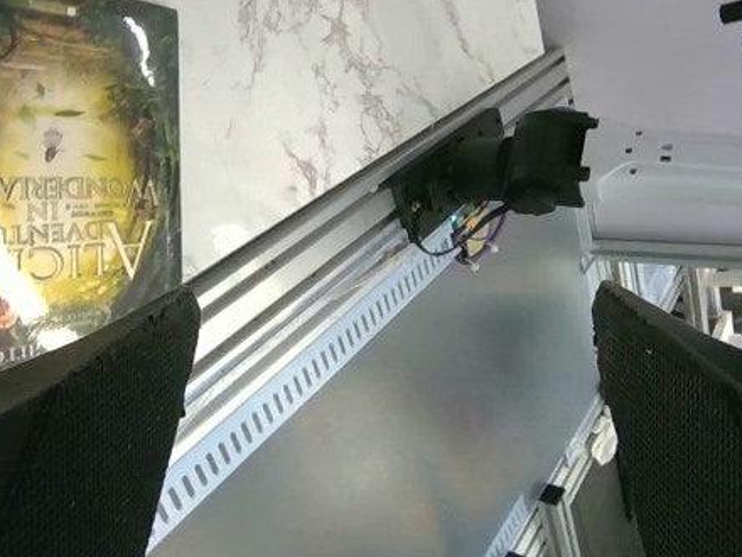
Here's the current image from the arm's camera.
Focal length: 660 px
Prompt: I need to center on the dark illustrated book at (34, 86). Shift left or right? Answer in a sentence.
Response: The lateral correction needed for the dark illustrated book at (34, 86) is to the left.

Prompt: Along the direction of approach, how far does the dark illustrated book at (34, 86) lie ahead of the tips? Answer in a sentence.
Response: In the pointing direction, the distance still to close between the jaws and the dark illustrated book at (34, 86) is 0.188m.

